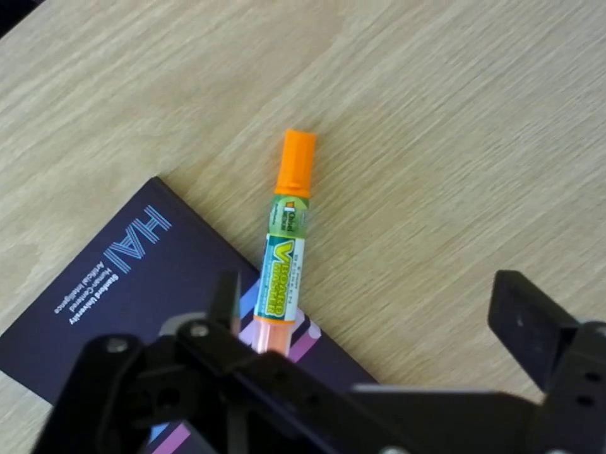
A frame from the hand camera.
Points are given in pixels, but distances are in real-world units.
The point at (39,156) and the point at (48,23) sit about 6.7 centimeters from each other.
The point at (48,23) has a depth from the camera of 22.9 centimeters.
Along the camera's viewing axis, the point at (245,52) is 24.3 centimeters out.
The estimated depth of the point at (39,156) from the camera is 23.9 centimeters.
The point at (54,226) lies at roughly 24.6 centimeters from the camera.
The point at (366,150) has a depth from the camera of 26.0 centimeters.
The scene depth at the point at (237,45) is 24.2 centimeters.
